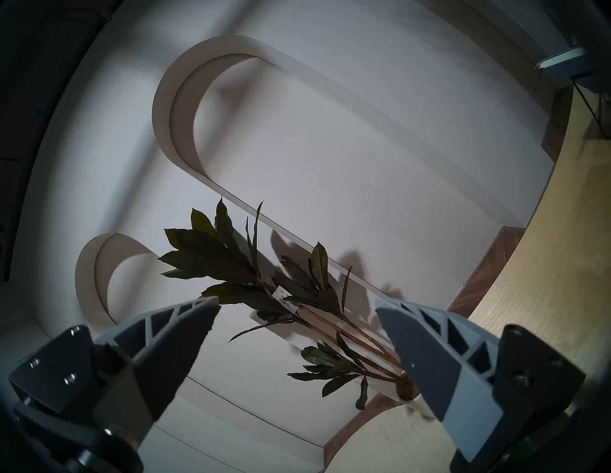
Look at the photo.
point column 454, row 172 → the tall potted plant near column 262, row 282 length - 1.174 m.
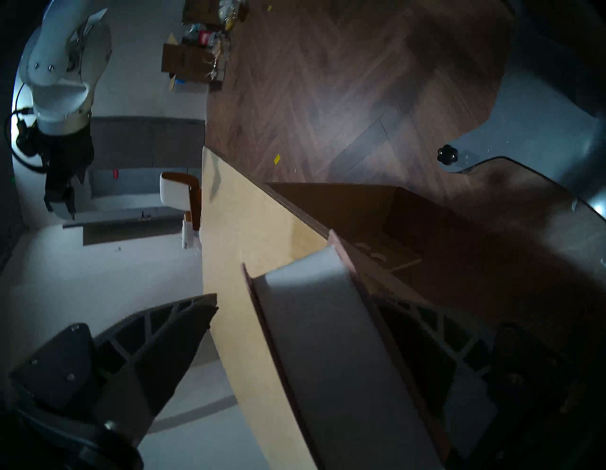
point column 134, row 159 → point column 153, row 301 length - 2.417 m.
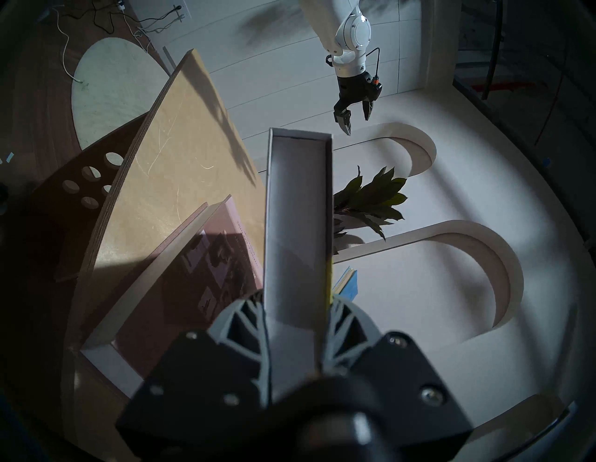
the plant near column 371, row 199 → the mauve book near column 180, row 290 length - 1.445 m.
